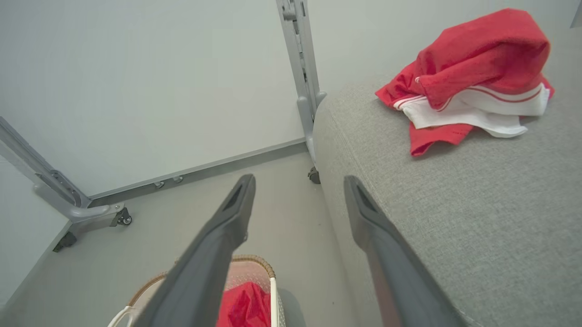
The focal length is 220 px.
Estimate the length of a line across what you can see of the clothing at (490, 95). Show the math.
Real size: about 13.4 cm
Edges: (437, 38), (523, 131)
Size in pixels = sqrt((523 - 437)^2 + (131 - 38)^2) = 127 px
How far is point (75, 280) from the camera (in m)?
0.680
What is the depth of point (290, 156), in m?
0.908
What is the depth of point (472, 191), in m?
0.198
